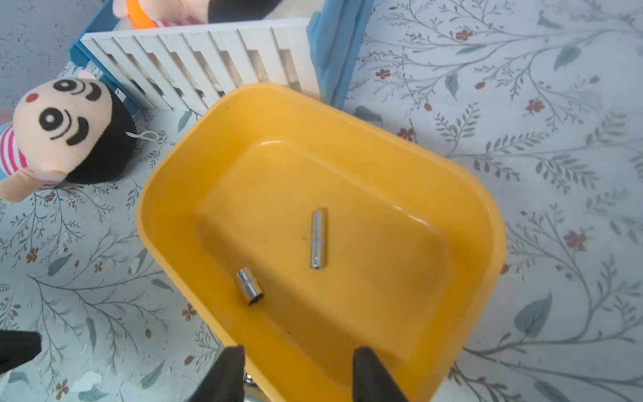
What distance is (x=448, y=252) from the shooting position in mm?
220

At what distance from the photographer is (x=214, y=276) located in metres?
0.24

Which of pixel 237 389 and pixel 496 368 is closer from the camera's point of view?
pixel 237 389

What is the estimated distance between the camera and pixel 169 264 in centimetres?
19.1

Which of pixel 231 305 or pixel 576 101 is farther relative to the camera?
pixel 576 101

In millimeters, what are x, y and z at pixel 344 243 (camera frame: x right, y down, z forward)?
(18, 33, 240)

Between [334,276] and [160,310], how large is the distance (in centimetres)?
16.6

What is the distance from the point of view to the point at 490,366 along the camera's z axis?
0.19m

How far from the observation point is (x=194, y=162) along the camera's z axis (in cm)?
25.5

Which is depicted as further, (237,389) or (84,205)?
(84,205)

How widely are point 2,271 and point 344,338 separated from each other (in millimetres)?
413

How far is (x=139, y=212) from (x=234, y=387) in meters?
0.18

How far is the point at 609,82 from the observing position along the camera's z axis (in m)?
0.26

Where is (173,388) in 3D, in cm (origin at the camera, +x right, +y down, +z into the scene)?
(-12.1, 14.2, 21.8)

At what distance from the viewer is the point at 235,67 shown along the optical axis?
27.6cm

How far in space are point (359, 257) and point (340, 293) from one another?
0.03m

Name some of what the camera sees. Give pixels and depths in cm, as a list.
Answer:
- slim screw (318, 239): 23.7 cm
- short screw (249, 285): 22.6 cm

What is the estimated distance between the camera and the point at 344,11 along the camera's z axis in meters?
0.27
